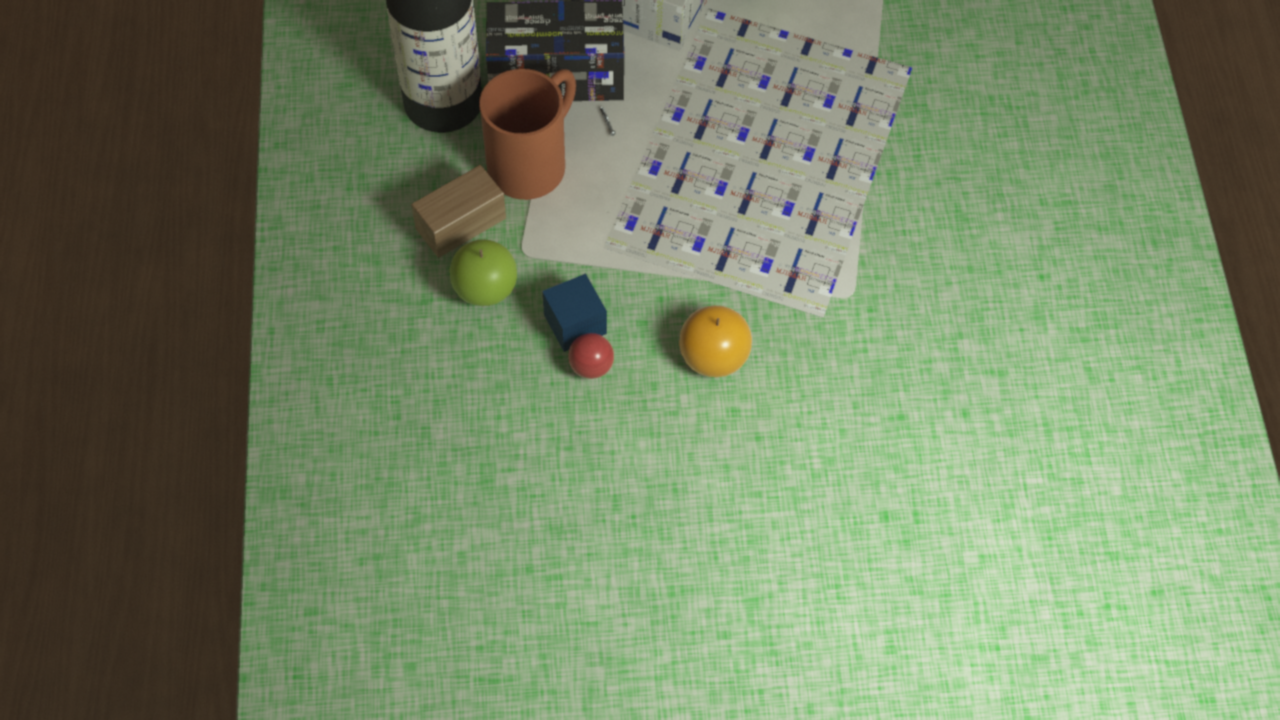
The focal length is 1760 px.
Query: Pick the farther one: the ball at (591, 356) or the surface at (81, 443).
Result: Measured from the camera, the farther of the ball at (591, 356) and the surface at (81, 443) is the surface at (81, 443).
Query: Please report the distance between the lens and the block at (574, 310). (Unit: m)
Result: The z-distance from the camera to the block at (574, 310) is 1.53 m.
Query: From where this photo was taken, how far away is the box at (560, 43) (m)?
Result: Along the camera's viewing axis, the box at (560, 43) is 1.62 m out.
